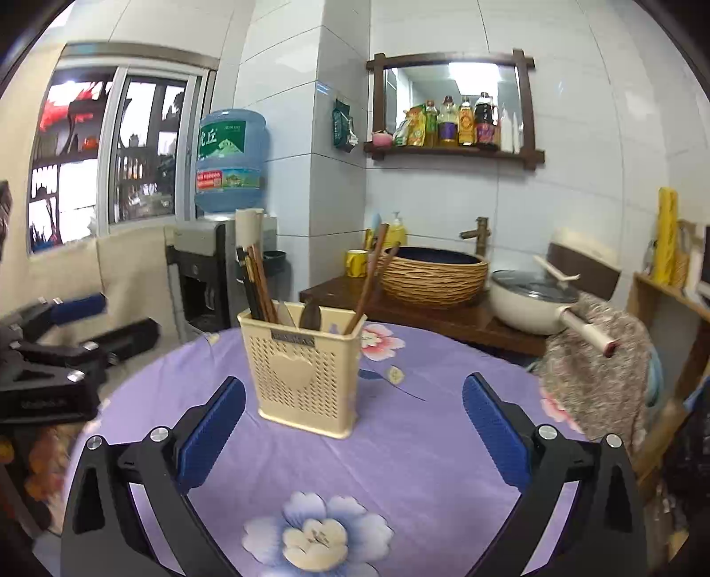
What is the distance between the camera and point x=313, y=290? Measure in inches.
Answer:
37.2 in.
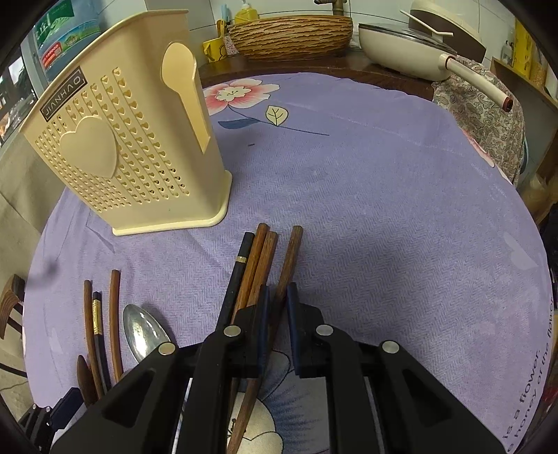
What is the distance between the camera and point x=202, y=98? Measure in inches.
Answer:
4.8 in.
